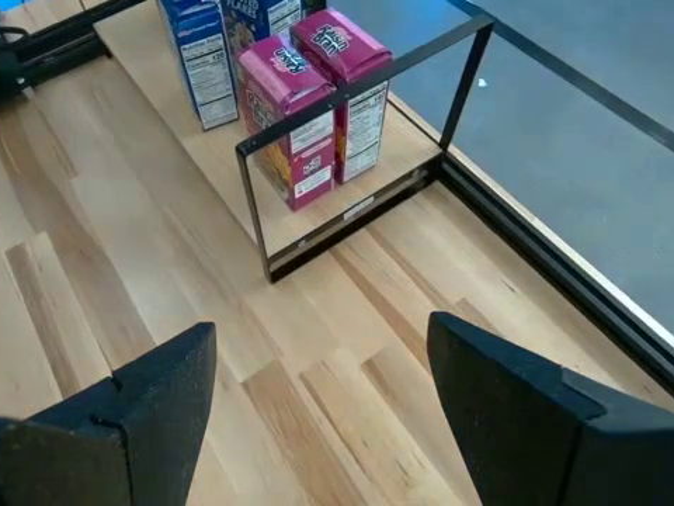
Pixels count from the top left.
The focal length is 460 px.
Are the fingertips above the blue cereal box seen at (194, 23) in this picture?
no
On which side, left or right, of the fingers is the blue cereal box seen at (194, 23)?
left
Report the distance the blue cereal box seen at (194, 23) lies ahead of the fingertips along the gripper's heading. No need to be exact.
about 306 millimetres
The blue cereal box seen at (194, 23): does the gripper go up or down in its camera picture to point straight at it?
up
